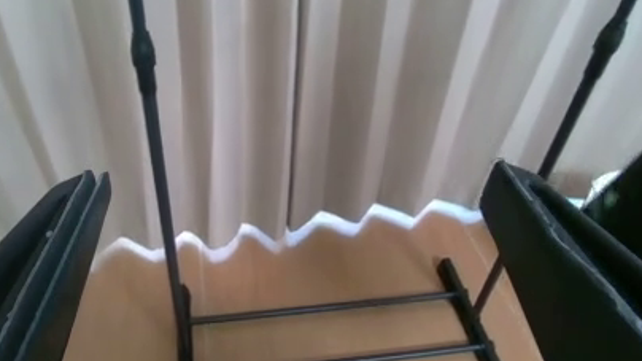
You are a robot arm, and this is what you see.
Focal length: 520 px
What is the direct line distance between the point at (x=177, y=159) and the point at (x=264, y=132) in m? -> 0.23
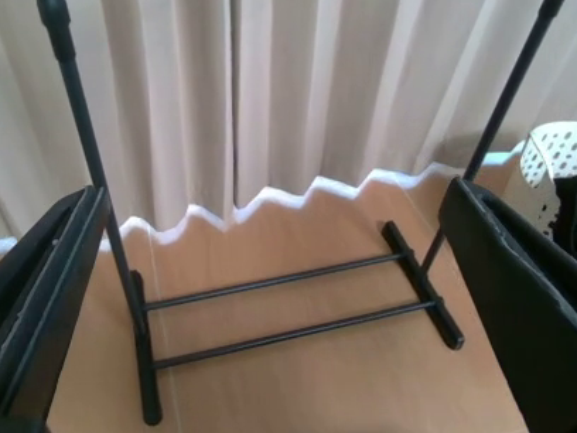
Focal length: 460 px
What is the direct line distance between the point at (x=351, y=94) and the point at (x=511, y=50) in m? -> 0.44
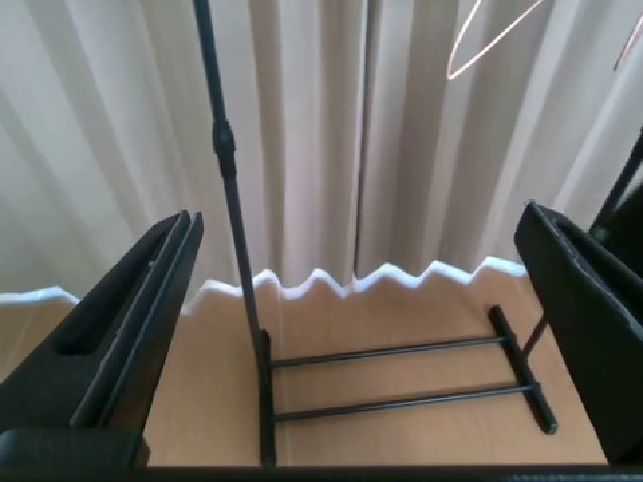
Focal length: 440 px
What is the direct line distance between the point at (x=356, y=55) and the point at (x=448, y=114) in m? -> 0.29
